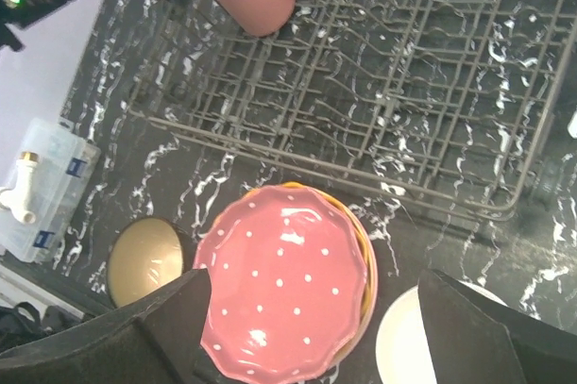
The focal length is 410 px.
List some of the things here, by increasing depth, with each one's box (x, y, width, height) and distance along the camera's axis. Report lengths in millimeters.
1. gold round dish: [281, 182, 97, 183], 380 mm
2. yellow plate: [244, 182, 132, 136], 398 mm
3. gold round dish: [107, 217, 85, 91], 502 mm

